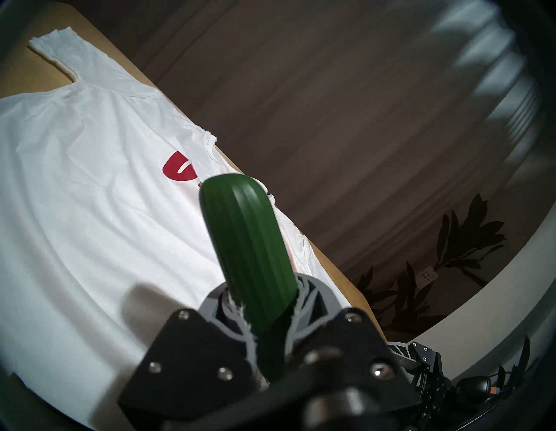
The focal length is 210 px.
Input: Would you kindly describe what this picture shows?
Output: A black and grey gripper holds a green, cucumber-like object above a white shirt with a red emblem, laid out on a tan table, with dark drapery and a second robotic device in the background.
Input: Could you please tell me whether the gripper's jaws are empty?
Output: No, they aren't.
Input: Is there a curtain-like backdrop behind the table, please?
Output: Yes, there is.
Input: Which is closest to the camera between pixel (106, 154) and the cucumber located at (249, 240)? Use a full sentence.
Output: Comparing pixel (106, 154) with the cucumber located at (249, 240), the nearer to the camera is the cucumber located at (249, 240).
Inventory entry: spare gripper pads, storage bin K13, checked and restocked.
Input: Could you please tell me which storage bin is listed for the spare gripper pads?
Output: Bin K13.
